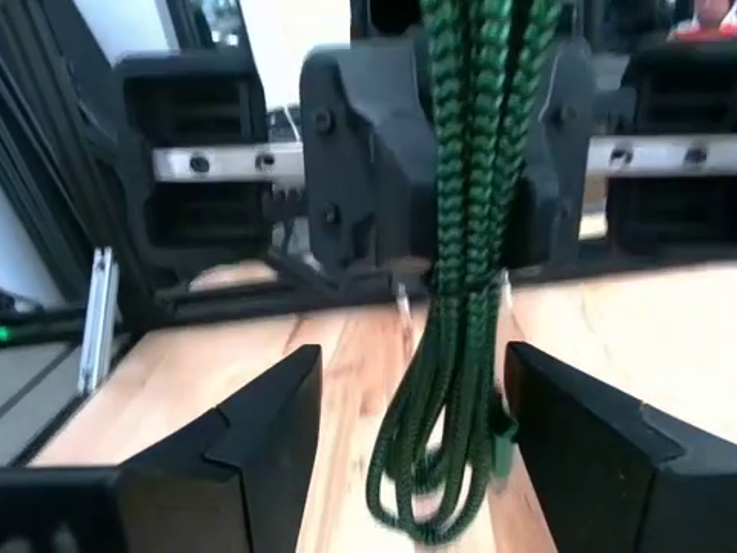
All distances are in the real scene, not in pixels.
> what is distance between point column 637, row 475 and point column 611, row 312
Roughly is fine.
43 centimeters.
> From where this photo was taken, how far away is point column 56, row 286? Roughly is fine.
258 centimeters.
> If I'm looking through this camera, how far away is point column 297, row 52? Roughly is fine.
259 centimeters.
> Is point column 611, row 312 out past 90 centimeters from the camera? Return a boolean.
False
> Of point column 174, row 288 and point column 65, row 96, which is a longer way from the camera?
Point column 174, row 288.
> Which is closer to the camera if you compare point column 637, row 475 and point column 8, row 194?
Point column 637, row 475.
